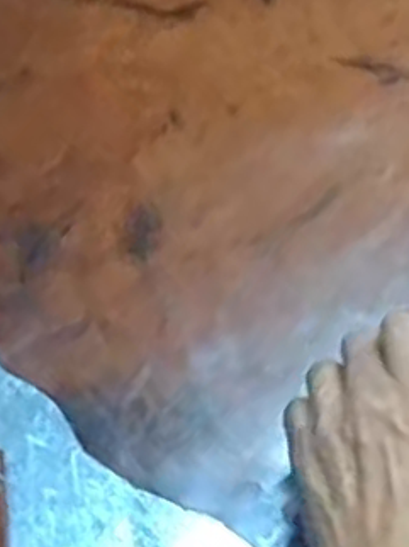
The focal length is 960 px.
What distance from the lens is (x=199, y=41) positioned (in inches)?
25.88

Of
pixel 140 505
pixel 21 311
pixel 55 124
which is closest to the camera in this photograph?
pixel 140 505

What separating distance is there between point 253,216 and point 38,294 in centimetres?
13.8

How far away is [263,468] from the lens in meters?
0.517

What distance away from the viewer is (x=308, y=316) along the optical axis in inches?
22.01

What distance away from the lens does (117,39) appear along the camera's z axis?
65.8cm

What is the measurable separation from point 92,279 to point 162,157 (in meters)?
0.093

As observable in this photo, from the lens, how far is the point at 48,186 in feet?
1.998

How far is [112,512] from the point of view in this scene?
0.513 m

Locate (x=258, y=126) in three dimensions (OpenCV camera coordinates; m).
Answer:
(0.036, -0.095, 0.626)

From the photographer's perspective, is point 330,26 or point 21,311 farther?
point 330,26

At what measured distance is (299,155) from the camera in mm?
612

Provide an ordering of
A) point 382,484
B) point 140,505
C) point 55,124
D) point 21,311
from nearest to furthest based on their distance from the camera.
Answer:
point 382,484 → point 140,505 → point 21,311 → point 55,124

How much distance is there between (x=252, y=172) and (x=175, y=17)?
13.7 cm

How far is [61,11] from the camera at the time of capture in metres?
0.666

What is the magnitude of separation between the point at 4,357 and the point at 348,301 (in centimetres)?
20.3

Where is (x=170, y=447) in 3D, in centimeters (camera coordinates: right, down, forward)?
(-1.9, 9.6, 53.1)

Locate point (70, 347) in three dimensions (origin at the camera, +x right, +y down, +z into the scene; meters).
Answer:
(-0.077, 0.043, 0.559)

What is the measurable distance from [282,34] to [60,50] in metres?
0.150

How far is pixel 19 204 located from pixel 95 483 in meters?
0.185

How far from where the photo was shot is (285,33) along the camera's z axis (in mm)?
659

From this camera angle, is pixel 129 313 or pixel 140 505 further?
pixel 129 313

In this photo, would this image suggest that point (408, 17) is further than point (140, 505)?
Yes
